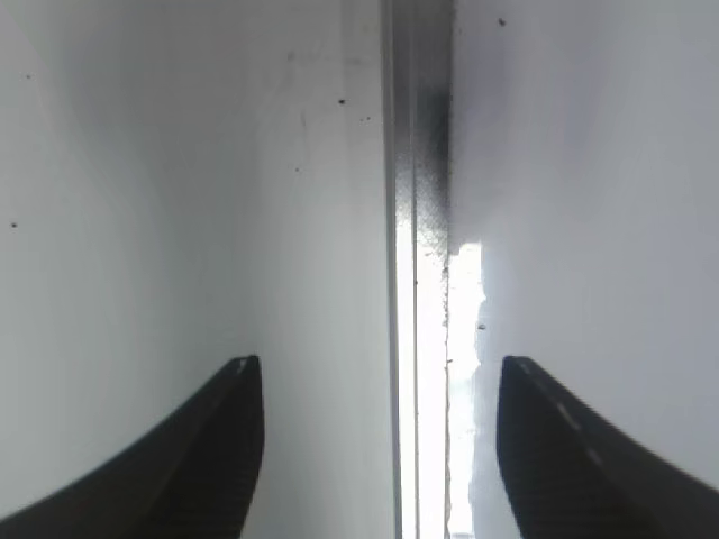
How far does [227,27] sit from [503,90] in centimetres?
8.7

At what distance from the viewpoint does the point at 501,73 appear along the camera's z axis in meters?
0.17

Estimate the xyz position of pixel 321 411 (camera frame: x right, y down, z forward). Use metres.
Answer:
(-0.015, 0.063, 0.216)

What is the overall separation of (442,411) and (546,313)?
0.178ft

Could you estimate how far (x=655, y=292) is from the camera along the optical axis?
192mm

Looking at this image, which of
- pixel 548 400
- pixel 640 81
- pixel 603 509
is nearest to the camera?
pixel 603 509

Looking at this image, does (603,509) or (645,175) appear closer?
(603,509)

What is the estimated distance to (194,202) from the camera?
19.0 cm

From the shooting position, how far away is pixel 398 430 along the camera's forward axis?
21.7cm

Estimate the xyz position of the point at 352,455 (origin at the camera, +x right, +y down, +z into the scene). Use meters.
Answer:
(-0.003, 0.082, 0.222)

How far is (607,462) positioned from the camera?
77 millimetres

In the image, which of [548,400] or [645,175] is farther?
[645,175]

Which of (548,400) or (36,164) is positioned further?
(36,164)

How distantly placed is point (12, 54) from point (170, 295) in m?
0.09

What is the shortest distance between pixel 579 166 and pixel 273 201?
101 millimetres

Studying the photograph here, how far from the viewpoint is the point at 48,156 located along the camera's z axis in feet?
0.61

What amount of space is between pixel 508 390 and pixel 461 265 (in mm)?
86

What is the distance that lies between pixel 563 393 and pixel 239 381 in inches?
2.30

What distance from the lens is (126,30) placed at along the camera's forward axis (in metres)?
0.17

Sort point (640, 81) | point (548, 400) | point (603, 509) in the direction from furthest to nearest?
point (640, 81)
point (548, 400)
point (603, 509)

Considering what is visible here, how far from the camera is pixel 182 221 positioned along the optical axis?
193 millimetres

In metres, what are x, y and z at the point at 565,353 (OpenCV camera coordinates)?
(0.075, 0.037, 0.201)

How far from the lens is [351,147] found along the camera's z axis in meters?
0.18
